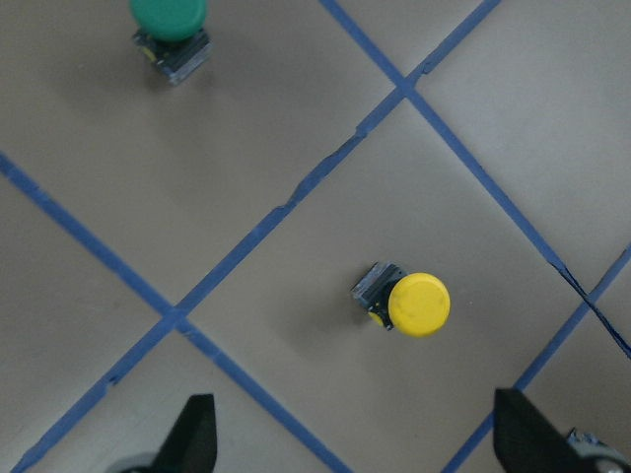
Before approaching the yellow button at (419,303), how far must I move horizontally and vertically to be lined up, in mm? A rough figure will do.
About 48mm right and 7mm up.
